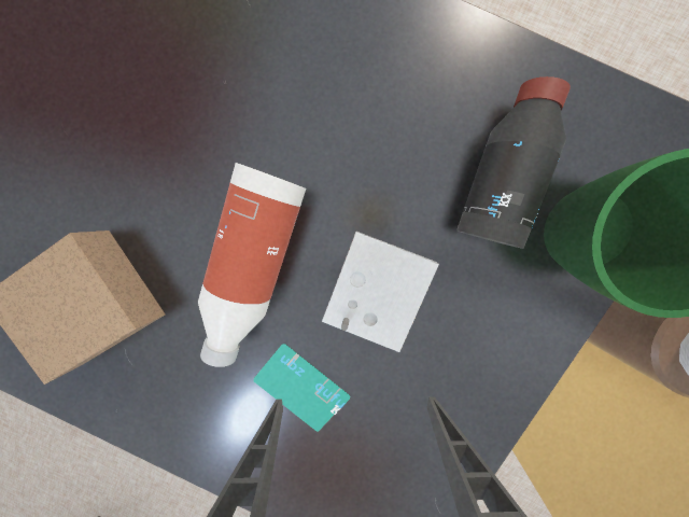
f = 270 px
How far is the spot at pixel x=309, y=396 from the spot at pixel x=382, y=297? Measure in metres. Approximately 0.129 m.
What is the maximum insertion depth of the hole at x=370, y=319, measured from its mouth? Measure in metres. Approximately 0.007 m.
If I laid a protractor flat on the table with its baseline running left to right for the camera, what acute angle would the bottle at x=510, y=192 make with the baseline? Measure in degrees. Approximately 75°.
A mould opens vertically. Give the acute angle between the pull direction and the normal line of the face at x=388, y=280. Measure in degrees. Approximately 0°.
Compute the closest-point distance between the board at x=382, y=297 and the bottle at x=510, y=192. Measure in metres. Approximately 0.030 m.
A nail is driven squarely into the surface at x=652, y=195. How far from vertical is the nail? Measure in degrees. Approximately 75°.
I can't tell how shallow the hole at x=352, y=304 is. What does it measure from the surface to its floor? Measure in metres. Approximately 0.004 m.
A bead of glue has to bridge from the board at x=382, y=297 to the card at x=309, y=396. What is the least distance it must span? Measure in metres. Approximately 0.047 m.
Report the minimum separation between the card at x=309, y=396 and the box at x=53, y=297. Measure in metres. Approximately 0.109 m.
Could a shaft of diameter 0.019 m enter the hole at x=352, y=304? No.
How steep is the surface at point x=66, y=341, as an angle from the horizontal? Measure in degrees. Approximately 0°.
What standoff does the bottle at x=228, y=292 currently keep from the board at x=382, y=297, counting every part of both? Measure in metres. Approximately 0.049 m.
